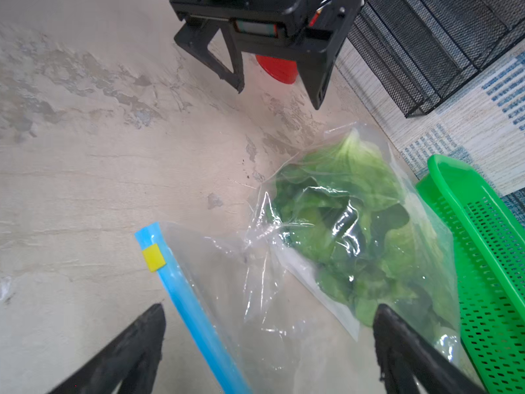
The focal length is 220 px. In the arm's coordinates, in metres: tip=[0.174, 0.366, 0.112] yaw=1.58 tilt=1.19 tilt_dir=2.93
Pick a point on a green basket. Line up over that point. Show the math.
Green basket: pixel (498, 282)
Going straight down, the gripper lands at: (204, 345)
Gap right in the image ~ 0.332 m
Gap up in the image ~ 0.076 m
Image right, in the arm's axes = (cos(yaw), sin(yaw)) = (cos(1.58), sin(1.58)) = (-0.009, 1.000)
Image up, in the arm's axes = (-sin(yaw), cos(yaw)) = (-1.000, -0.009)
Move = gap right * image right + gap up * image up = 0.332 * (-0.009, 1.000) + 0.076 * (-1.000, -0.009) = (-0.079, 0.331) m
New position = tip + move = (0.174, 0.366) + (-0.079, 0.331) = (0.095, 0.697) m
Distance to move = sqrt((-0.079)**2 + 0.331**2) = 0.340 m
Lined up already (within 0.02 m)? 0.340 >= 0.02, so no
